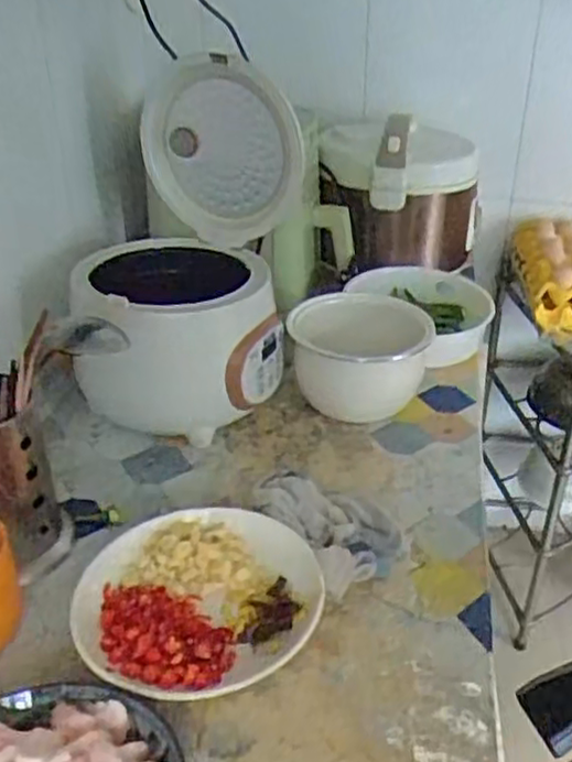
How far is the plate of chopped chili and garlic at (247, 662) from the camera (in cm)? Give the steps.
Edge pixels: (69, 604), (325, 604)
True size ~ 22.3 cm
Size in pixels = 325 - 69 = 256 px
Focal length ~ 750 px
Depth = focal length * true size / size in pixels = 750 * 22.3 / 256 = 65.3 cm
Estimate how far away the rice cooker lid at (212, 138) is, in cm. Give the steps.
Edge pixels: (224, 53), (225, 248)
True size ~ 22.6 cm
Size in pixels = sqrt((225 - 224)**2 + (248 - 53)**2) = 195 px
Depth = focal length * true size / size in pixels = 750 * 22.6 / 195 = 86.9 cm
